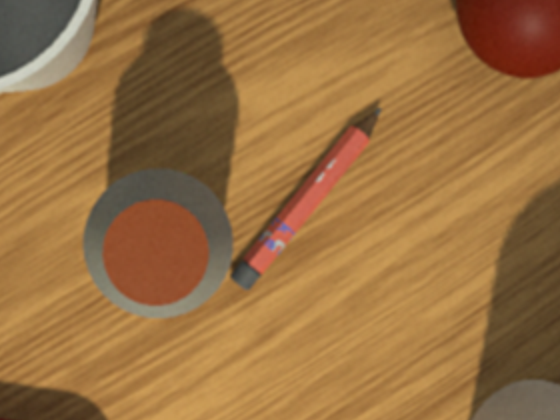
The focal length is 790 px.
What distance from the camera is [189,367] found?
32.2cm

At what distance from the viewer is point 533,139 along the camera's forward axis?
1.108 ft

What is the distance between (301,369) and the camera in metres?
0.328

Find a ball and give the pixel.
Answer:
[525,9]

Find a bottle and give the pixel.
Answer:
[159, 243]

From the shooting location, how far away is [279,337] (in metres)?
0.326

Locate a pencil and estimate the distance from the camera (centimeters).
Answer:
[305,203], 31.6 centimeters
